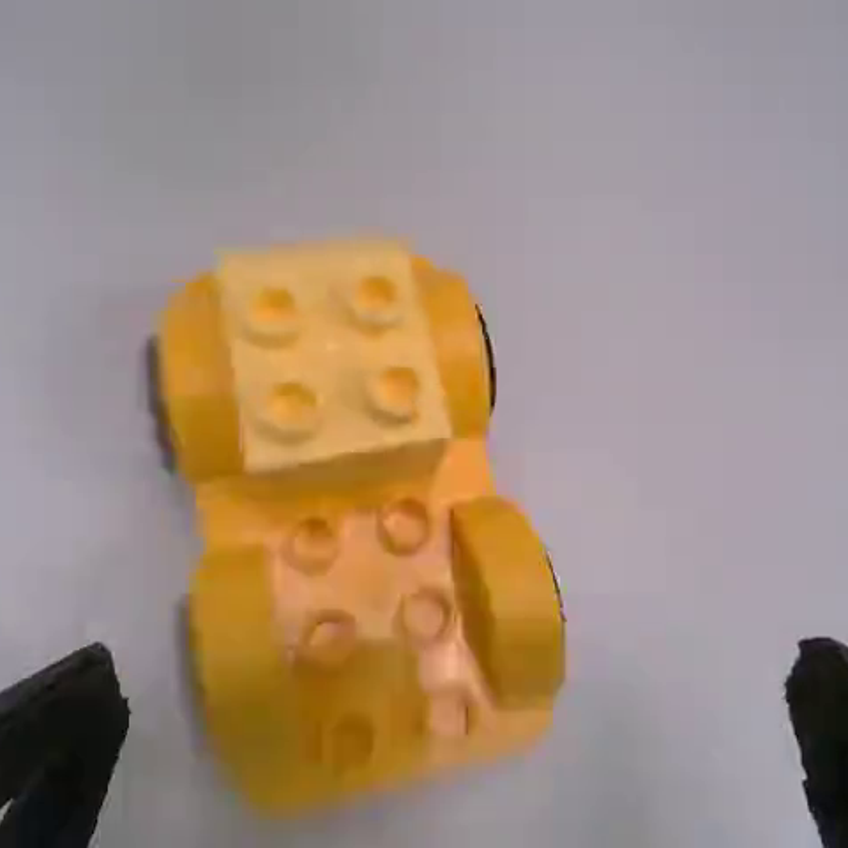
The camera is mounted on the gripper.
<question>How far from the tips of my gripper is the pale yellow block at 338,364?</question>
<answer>0.050 meters</answer>
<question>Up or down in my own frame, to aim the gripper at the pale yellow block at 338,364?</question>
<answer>up</answer>
